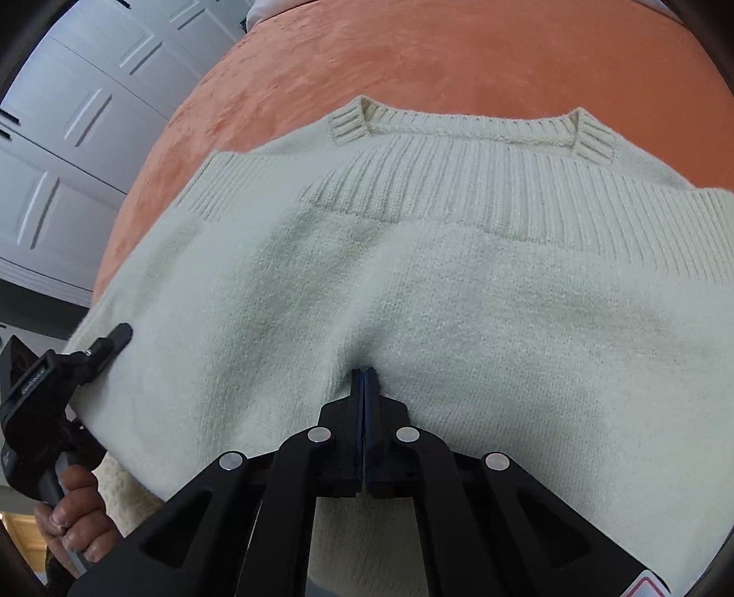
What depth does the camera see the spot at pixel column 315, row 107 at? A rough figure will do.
About 213 mm.
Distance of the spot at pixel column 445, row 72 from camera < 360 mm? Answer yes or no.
yes
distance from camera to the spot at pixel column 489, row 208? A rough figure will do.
Around 117 mm.
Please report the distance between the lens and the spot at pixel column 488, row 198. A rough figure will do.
119 mm or so.
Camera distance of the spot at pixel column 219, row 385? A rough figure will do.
I'd say 116 mm.
